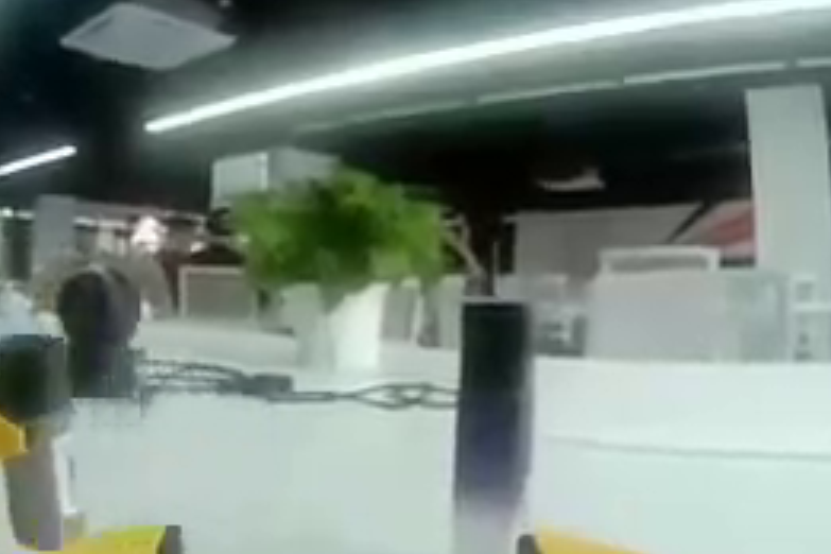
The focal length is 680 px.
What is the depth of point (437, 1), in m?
3.697
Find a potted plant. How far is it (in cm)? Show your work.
Location: (332, 240)
Endpoints: (275, 293), (440, 244)
Apparent size = √((440 - 275)² + (293 - 244)²) = 172 px
Actual size ≈ 25.9 cm
Distance from the camera = focal length × actual size / apparent size = 680 × 25.9 / 172 = 102.4 cm
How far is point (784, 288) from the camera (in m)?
1.229
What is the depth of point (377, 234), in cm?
96.1
